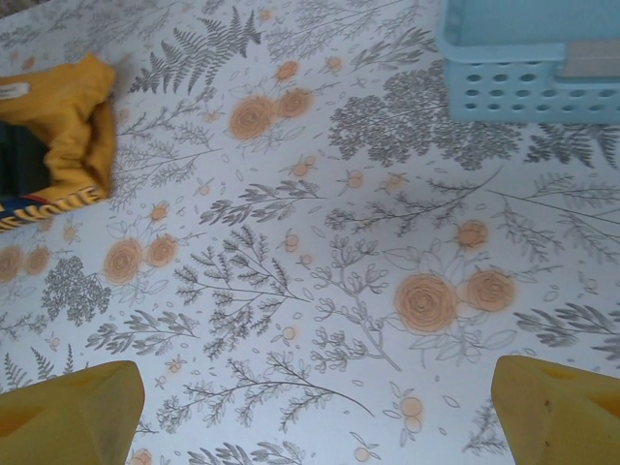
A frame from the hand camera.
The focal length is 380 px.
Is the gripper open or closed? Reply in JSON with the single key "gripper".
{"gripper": "open"}
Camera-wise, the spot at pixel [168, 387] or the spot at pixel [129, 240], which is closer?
spot at pixel [168, 387]
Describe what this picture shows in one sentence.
A white surface printed with grey leaves and orange flowers, with a crumpled yellow-orange item on the left, part of a light blue plastic basket at the top right, and two yellow gripper fingers at the bottom corners.
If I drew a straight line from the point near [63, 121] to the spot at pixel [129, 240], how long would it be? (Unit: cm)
13.0
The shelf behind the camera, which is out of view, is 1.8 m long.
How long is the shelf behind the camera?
1.8 m
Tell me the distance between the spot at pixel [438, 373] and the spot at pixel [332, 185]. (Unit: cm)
15.3
